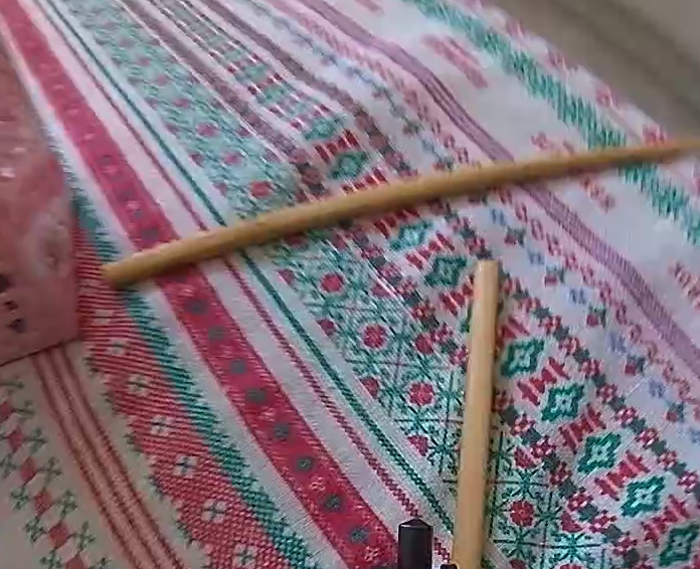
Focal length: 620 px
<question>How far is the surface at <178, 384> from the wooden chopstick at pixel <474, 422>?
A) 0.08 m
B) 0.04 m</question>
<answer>A) 0.08 m</answer>
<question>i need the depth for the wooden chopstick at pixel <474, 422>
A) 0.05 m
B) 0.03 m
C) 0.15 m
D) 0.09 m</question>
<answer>C) 0.15 m</answer>
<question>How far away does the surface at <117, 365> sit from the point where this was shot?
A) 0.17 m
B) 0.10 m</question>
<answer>A) 0.17 m</answer>
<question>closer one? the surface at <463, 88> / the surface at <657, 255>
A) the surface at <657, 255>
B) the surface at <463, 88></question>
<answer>A) the surface at <657, 255></answer>
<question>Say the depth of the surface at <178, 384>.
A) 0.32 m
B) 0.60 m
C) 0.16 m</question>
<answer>C) 0.16 m</answer>
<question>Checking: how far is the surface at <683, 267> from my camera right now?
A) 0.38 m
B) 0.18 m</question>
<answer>B) 0.18 m</answer>
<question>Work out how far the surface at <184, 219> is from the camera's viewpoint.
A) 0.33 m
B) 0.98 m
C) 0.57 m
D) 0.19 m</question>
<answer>D) 0.19 m</answer>
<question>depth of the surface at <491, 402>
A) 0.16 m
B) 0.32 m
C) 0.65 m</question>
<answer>A) 0.16 m</answer>
